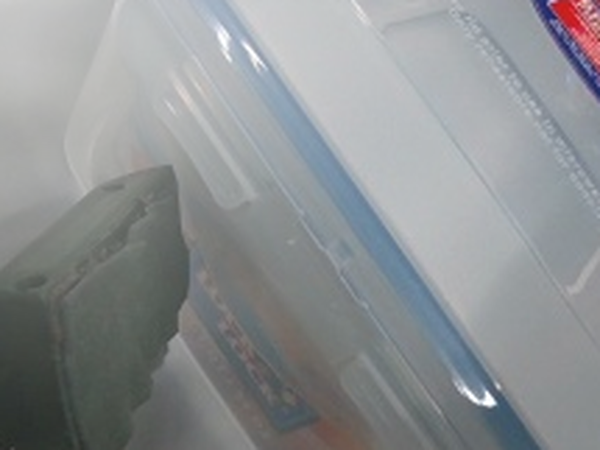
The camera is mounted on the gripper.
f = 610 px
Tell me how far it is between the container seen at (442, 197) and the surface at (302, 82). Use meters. 0.025 m
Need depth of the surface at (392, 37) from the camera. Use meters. 0.092 m
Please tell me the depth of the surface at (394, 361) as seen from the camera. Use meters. 0.073 m
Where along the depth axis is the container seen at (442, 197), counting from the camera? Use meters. 0.083 m
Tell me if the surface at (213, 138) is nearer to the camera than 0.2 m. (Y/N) Y
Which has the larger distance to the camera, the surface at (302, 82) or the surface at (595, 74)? the surface at (595, 74)
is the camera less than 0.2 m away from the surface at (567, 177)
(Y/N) Y
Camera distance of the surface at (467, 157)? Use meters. 0.089 m
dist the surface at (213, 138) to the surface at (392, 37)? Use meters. 0.034 m
